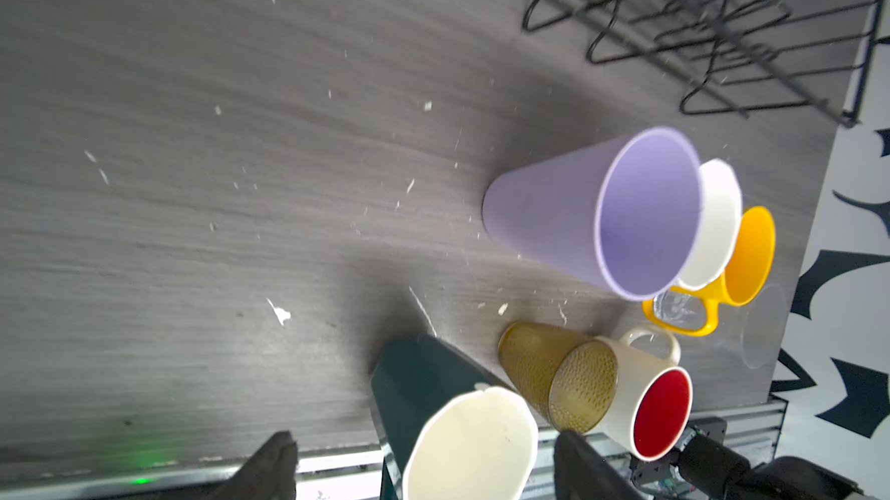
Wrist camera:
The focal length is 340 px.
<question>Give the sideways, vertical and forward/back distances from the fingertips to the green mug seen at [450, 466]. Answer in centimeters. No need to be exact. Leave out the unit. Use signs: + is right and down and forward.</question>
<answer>[2, 11, 7]</answer>
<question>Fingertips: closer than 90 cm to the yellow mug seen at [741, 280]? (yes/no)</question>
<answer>Yes</answer>
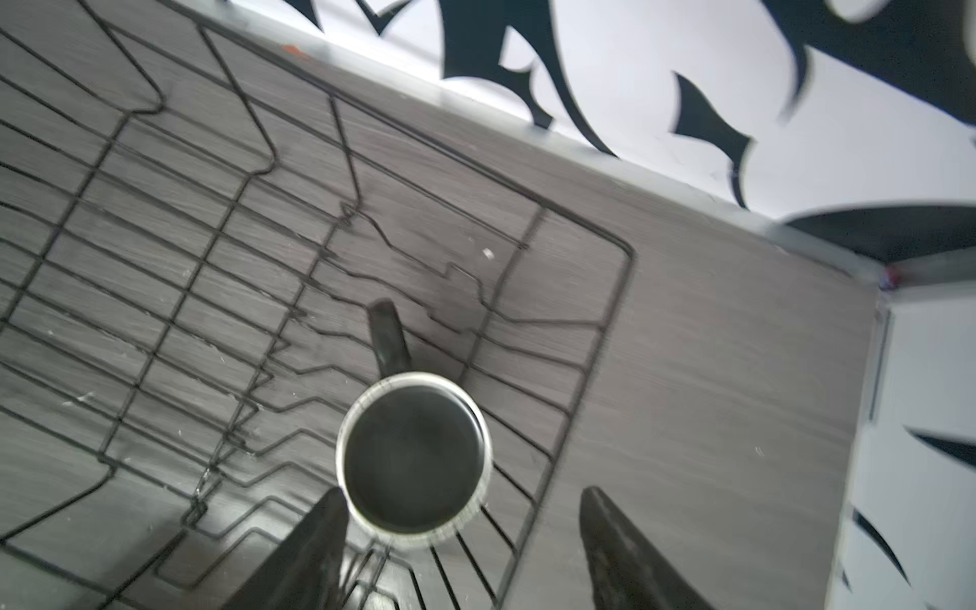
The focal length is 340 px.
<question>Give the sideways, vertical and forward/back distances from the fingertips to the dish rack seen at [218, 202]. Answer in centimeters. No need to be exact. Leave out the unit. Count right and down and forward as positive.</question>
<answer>[-22, -3, 24]</answer>
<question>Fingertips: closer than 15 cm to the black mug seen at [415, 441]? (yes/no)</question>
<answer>Yes</answer>
